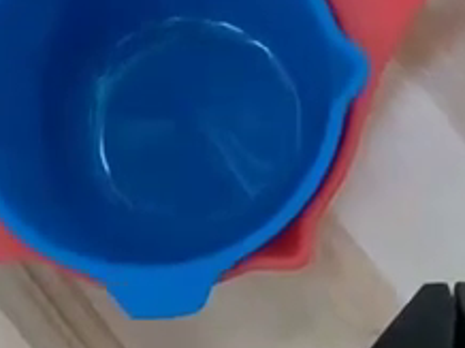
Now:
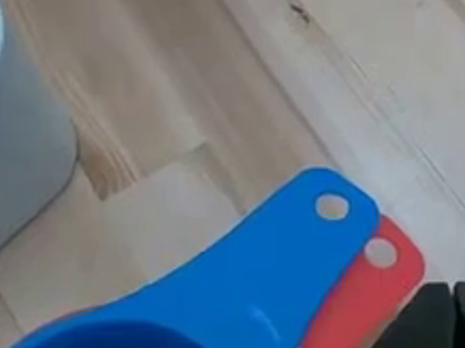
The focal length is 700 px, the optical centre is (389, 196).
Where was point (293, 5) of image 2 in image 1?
out of view
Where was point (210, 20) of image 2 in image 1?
out of view
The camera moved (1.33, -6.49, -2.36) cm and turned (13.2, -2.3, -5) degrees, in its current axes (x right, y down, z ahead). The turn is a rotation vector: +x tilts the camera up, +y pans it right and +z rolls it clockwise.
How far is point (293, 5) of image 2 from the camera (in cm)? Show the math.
Match in image 1: out of view, so can't triangulate
Depth ≈ 28.1 cm
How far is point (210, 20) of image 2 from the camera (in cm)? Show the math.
Match in image 1: out of view, so can't triangulate
Depth ≈ 27.7 cm
